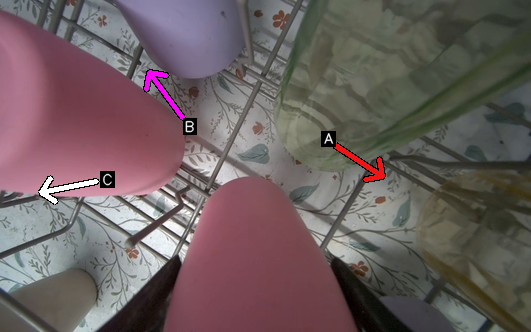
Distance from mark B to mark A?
256 millimeters
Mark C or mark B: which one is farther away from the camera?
mark B
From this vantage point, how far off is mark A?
175 millimeters
